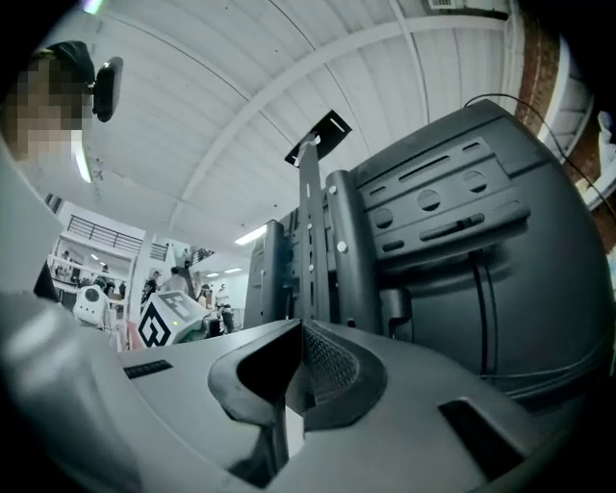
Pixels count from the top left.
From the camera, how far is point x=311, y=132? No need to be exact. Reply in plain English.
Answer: The camera is 40cm from point x=311, y=132.
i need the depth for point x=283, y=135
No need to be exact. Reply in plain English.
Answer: Looks like 125cm.
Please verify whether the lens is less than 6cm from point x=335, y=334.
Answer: No
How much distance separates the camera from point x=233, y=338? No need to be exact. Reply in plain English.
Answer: The camera is 7cm from point x=233, y=338.
